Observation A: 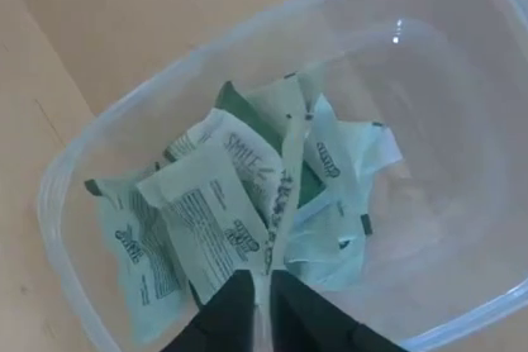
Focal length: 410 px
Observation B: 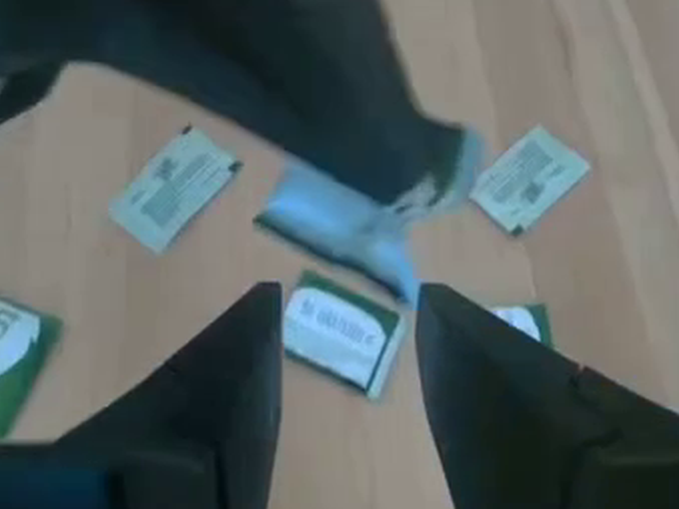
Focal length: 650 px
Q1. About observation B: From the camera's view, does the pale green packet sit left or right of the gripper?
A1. right

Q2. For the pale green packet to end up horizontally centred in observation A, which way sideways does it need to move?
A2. right

